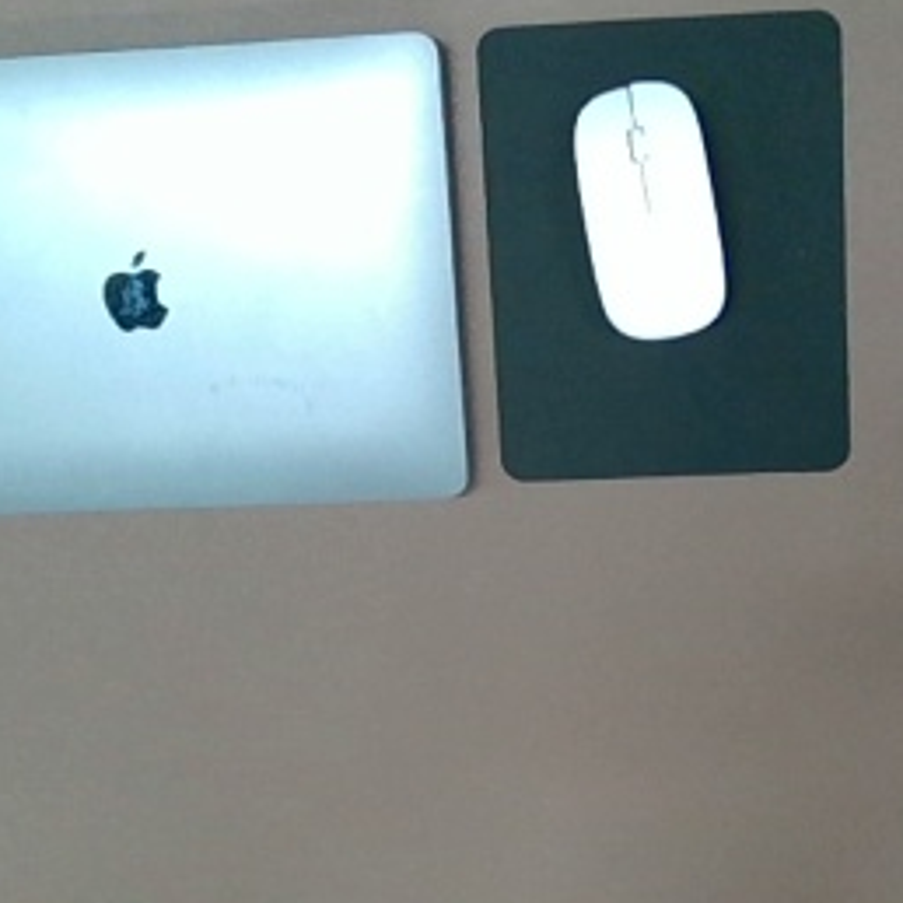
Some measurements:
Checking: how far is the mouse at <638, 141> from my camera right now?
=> around 59.6 centimeters
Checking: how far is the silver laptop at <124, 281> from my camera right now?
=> around 62.9 centimeters
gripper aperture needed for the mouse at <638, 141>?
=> around 5.7 centimeters
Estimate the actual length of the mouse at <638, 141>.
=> around 11.4 centimeters
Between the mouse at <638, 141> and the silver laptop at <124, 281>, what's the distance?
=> around 24.8 centimeters
